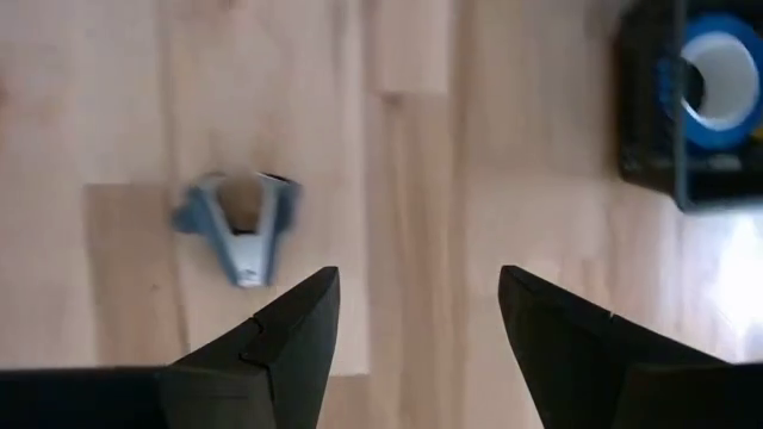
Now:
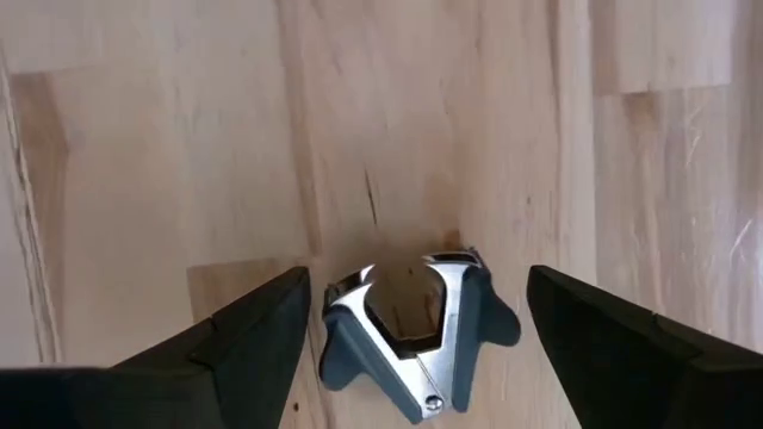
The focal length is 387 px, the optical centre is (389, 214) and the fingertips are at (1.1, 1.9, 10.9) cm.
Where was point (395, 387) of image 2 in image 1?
[223, 253]
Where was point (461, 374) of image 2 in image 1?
[270, 256]
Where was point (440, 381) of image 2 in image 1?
[256, 260]
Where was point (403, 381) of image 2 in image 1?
[230, 250]
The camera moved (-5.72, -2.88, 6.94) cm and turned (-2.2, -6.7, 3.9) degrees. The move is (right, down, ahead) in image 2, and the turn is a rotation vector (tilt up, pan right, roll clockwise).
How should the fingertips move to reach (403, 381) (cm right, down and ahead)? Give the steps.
Match in image 1: (230, 250)
Lens distortion: small
With the camera's turn undone = (230, 250) rotated by (2.2, 6.7, -3.9) degrees = (283, 243)
Shift in y = 243 − 381 = -138 px
Pixels from centre = 243 − 214 = 29 px
Depth = (focal length × move down − pixels from centre × move ahead) ÷ shift = (387 × (-2.88) − 29 × 6.94) ÷ (-138) = (-1114.56 − 201.26) ÷ (-138) = -1315.82 ÷ (-138) = 9.5 cm
Right of the camera = (x − centre x) × depth ÷ focal length = (403 − 389) × 9.5 ÷ 387 = 0.3 cm
Down from the camera = (y − centre y) × depth ÷ focal length = (381 − 214) × 9.5 ÷ 387 = 4.1 cm
Offset = (right, down, depth) − fingertips = (0.3, 4.1, 9.5) − (1.1, 1.9, 10.9) = (-0.8, 2.2, -1.4) cm
Would the fingertips close on that exact spot? maybe
